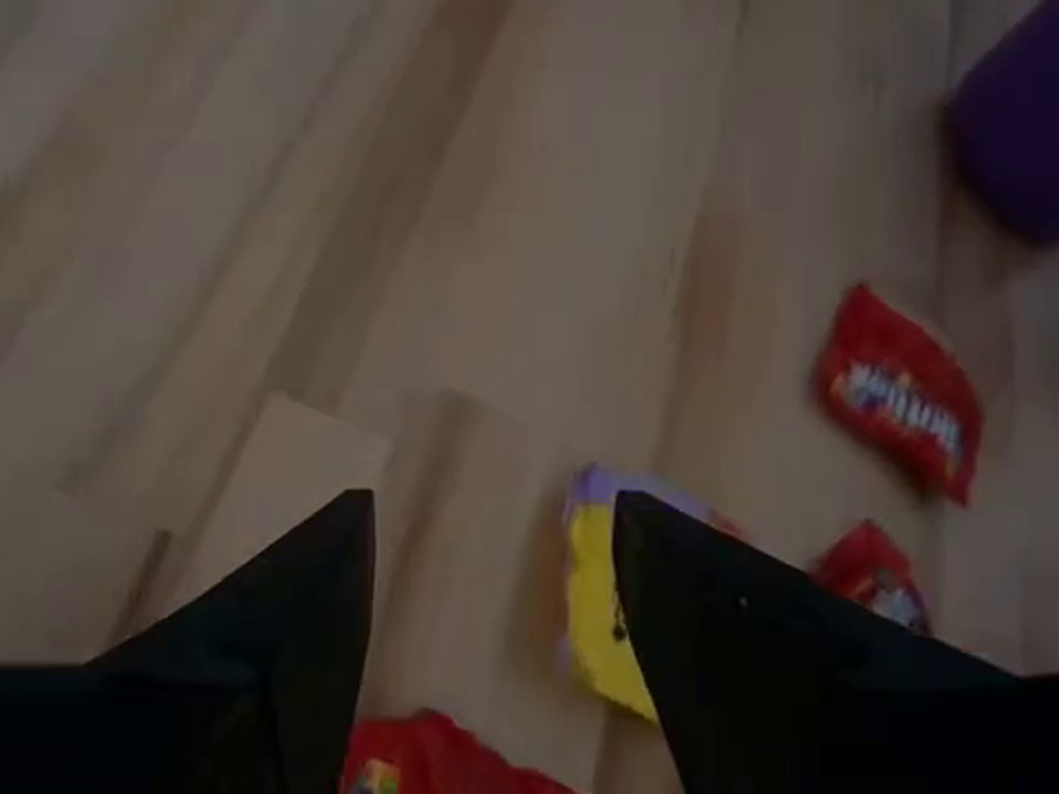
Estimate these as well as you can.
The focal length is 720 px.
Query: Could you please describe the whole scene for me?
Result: A dimly lit wooden surface with light and dark grain has several small packets on it, some red and one yellow and purple. Two dark gripper fingers reach in from the bottom of the view. Part of a dark purple object is visible at the upper right.
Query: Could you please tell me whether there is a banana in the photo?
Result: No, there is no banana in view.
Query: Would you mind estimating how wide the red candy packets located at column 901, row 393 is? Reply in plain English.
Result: In reality, the red candy packets located at column 901, row 393 are 8.2 cm wide.
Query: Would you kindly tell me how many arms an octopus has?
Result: Eight arms
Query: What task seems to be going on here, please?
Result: Picking up small packets
